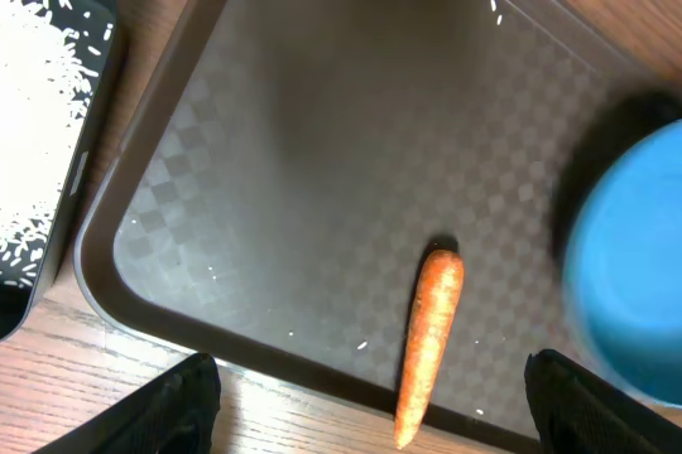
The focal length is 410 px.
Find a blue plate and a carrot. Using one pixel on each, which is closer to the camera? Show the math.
Blue plate: pixel (670, 273), depth ≈ 32.0 cm
Carrot: pixel (431, 313), depth ≈ 26.8 cm
Compare the depths: 26.8 < 32.0
Closer: carrot
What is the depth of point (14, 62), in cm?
20.3
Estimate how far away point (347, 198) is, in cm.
26.2
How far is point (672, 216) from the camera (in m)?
0.31
